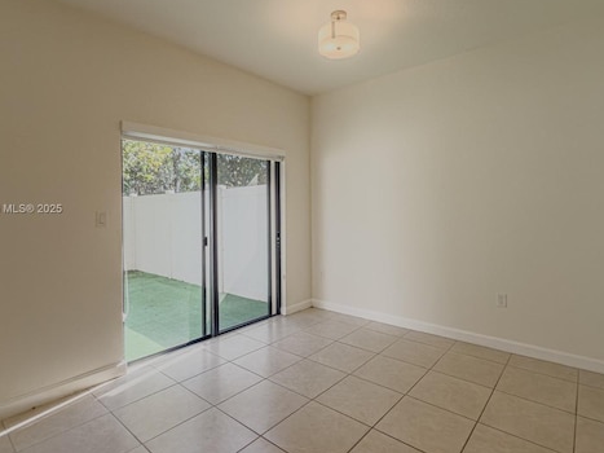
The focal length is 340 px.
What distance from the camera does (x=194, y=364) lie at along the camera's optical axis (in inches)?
115

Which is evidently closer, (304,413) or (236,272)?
(304,413)

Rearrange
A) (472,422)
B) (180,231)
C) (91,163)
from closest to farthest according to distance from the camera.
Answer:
(472,422) < (91,163) < (180,231)

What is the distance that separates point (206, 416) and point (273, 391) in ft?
1.55

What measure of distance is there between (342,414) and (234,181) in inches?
94.8

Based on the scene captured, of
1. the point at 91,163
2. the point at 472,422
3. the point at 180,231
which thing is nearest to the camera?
the point at 472,422

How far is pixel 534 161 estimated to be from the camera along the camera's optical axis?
9.06ft

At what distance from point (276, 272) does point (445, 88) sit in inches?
107

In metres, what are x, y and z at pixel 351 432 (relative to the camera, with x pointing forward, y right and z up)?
(2.01, 0.28, -1.17)

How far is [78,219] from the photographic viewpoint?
2486 mm

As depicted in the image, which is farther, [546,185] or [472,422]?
[546,185]

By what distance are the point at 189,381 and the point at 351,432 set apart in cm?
129

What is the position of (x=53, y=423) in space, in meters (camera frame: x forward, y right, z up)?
(2.17, -1.50, -1.19)

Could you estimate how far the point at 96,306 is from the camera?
2.60m

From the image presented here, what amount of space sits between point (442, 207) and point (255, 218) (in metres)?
2.02

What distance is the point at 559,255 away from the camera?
2.71 m

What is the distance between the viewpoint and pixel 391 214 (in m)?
3.67

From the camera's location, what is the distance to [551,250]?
274cm

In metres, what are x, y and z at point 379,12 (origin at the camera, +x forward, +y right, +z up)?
(2.41, 0.57, 1.58)

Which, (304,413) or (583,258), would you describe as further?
(583,258)

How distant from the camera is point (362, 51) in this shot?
303 centimetres

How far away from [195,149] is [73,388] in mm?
2101

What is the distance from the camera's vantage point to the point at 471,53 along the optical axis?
303 centimetres
